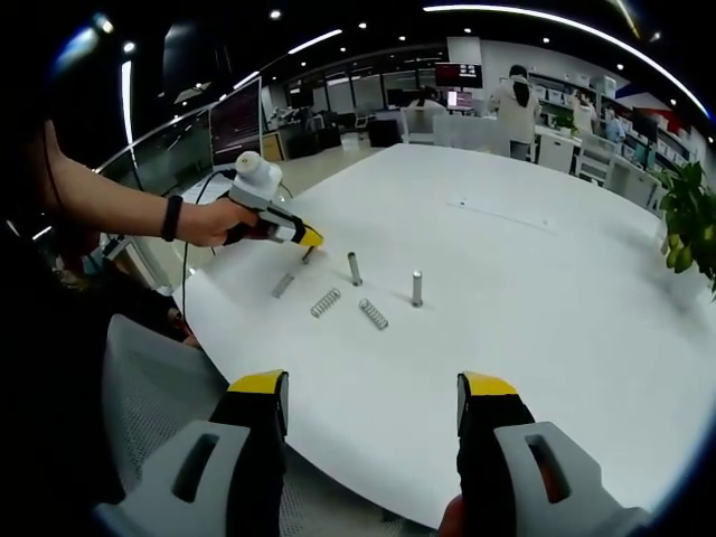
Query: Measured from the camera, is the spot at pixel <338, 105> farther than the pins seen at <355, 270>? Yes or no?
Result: yes
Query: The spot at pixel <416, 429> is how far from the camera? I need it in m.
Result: 0.205 m from the camera.
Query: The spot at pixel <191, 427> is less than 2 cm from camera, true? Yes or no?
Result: no
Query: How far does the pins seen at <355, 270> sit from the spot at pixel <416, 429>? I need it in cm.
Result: About 23.6 cm, straight-line.
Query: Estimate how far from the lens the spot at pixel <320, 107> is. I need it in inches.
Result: 183.6 in from the camera.
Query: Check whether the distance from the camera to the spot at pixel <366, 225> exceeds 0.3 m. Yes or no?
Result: yes
